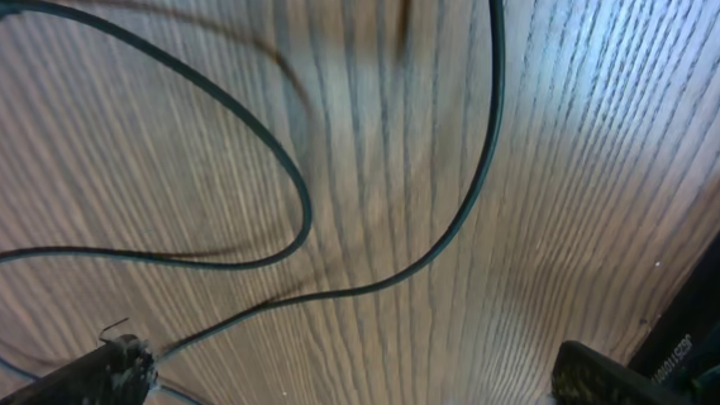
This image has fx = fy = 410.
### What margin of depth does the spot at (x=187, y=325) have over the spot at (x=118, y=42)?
92 millimetres.

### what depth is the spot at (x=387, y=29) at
138 millimetres.

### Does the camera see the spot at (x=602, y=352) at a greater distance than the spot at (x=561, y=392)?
Yep.

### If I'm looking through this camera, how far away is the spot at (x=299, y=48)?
141 millimetres.

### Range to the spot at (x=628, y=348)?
233 millimetres.

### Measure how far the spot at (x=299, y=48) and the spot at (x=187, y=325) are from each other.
170 millimetres.

